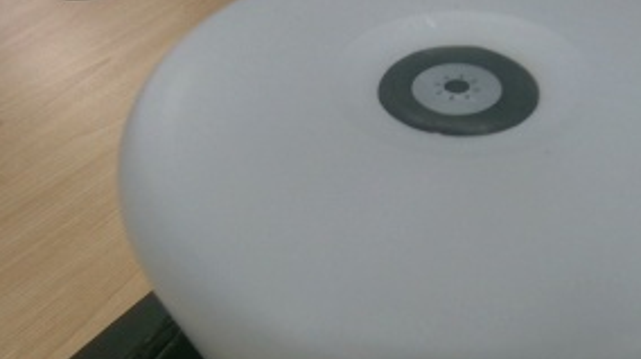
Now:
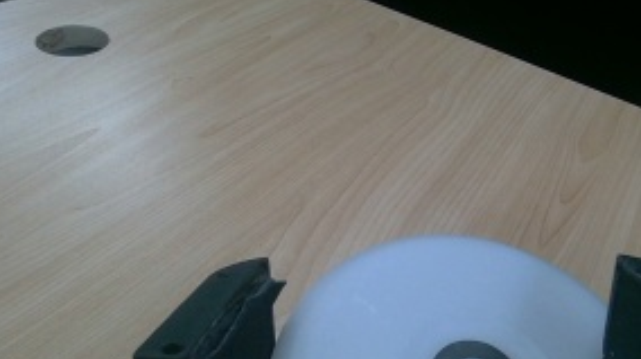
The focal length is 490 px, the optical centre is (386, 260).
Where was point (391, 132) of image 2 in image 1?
hidden
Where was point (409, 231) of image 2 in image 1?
hidden
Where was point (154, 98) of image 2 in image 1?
[166, 24]
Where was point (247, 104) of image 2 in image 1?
hidden
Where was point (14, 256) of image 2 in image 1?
[24, 181]
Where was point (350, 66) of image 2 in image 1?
out of view
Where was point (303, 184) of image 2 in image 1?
hidden
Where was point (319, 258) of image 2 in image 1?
hidden
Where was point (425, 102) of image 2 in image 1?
out of view
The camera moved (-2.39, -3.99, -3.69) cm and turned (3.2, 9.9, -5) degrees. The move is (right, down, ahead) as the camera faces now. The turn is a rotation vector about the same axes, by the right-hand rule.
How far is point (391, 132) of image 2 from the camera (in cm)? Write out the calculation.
Match in image 1: hidden, so can't triangulate
Estimated depth ~ 35.3 cm
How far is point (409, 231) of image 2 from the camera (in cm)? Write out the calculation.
Match in image 1: hidden, so can't triangulate
Estimated depth ~ 29.0 cm
